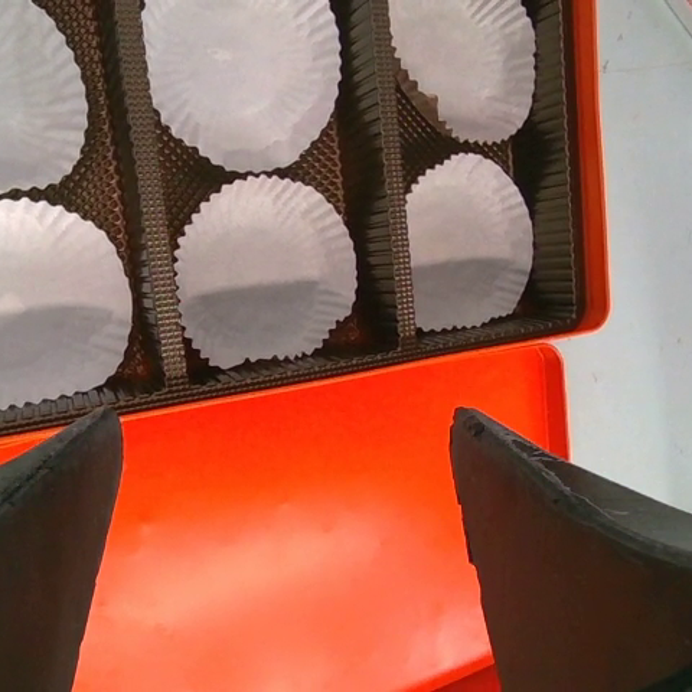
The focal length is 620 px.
> Work out how far left or right the liners at pixel column 264, row 270 is from the claw. Measure in centimeters. Number only. Positive means right.
-1.1
> Work out how far left or right the lid at pixel column 281, row 575 is from the claw. Measure in centimeters. Number only. Count right as positive.
-0.3
> Depth reading at the liners at pixel column 264, row 270? Measure in centimeters. Number only.
28.8
